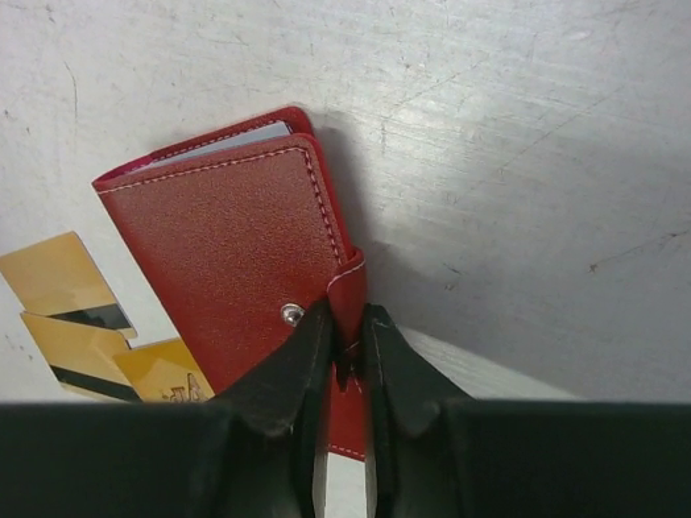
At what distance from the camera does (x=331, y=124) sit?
13.2cm

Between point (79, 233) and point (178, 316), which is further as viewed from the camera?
point (79, 233)

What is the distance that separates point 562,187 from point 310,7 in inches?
2.78

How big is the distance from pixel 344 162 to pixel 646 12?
7.3 centimetres

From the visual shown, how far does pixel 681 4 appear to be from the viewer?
0.283 feet

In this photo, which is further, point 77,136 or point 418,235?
point 77,136

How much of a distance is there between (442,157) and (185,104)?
3.13 inches

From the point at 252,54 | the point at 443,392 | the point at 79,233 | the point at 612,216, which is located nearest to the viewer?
the point at 443,392

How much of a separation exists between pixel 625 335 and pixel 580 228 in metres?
0.029

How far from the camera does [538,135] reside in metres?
0.109

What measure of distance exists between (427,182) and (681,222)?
0.055m

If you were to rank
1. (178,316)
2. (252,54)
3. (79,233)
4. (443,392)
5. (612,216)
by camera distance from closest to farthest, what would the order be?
(443,392) → (612,216) → (252,54) → (178,316) → (79,233)

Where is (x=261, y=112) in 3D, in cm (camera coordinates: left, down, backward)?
(2.3, -4.0, -14.1)

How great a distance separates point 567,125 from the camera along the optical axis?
0.344ft

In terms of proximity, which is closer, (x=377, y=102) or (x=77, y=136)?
(x=377, y=102)

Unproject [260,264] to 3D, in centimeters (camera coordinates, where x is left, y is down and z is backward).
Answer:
(2.4, 0.1, -14.6)

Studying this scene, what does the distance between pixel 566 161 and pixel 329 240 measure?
0.195ft

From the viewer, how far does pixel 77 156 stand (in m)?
0.191

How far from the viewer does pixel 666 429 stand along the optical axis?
3.2 cm

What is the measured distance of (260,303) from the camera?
15.4 centimetres

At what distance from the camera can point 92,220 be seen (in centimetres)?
20.5

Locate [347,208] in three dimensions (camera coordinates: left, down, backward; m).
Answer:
(-0.001, -0.014, -0.143)

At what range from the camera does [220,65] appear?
14.0 centimetres
